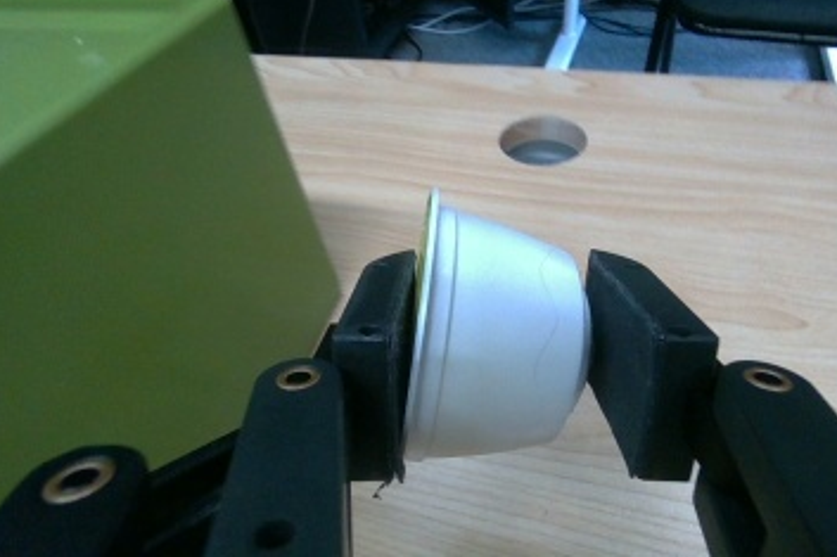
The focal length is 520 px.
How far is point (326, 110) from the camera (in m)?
0.345
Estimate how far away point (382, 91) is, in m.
0.356
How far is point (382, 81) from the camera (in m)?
0.365
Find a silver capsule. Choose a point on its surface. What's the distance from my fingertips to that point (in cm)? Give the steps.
Where the fingertips would meet: at (490, 302), depth ≈ 11.2 cm
Silver capsule: at (499, 333), depth ≈ 8.5 cm
Forward = object depth − fingertip depth = 8.5 − 11.2 = -2.7 cm
Right of the fingertips ≈ -0.1 cm
Down from the fingertips ≈ 0.3 cm
Distance = √(forward² + right² + down²) = √((-2.7)² + (-0.1)² + 0.3²) = 2.7 cm
